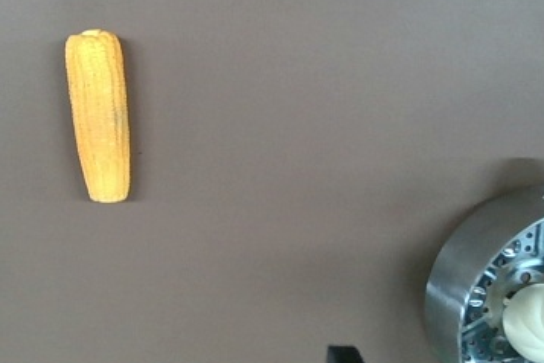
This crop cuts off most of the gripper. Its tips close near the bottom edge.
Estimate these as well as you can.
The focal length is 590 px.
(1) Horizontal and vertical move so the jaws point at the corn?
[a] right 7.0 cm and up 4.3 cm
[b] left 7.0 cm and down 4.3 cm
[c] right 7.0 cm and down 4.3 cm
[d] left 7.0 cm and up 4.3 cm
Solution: [d]
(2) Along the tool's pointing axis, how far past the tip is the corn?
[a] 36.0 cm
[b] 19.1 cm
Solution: [a]
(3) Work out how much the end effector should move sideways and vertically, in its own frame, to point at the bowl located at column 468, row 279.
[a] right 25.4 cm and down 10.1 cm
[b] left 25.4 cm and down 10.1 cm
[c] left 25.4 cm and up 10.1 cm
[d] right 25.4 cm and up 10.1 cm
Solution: [a]
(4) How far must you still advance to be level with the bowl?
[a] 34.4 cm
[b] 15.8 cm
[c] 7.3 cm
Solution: [a]
